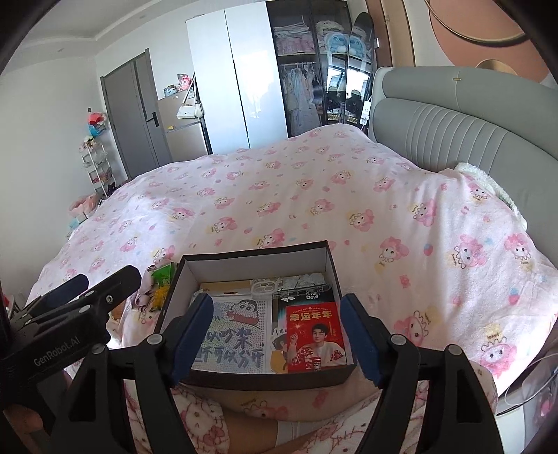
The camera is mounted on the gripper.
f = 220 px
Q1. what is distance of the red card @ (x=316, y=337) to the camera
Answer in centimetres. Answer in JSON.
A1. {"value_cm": 32.0}

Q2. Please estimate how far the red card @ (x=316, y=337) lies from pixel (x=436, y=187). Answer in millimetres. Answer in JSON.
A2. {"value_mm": 502}

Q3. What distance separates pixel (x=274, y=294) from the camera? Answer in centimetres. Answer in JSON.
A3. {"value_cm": 39.8}

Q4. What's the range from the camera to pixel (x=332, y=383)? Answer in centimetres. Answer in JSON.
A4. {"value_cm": 27.3}

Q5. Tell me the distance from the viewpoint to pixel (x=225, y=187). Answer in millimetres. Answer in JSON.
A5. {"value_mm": 910}

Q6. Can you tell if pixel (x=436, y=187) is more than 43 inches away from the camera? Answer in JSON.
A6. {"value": false}

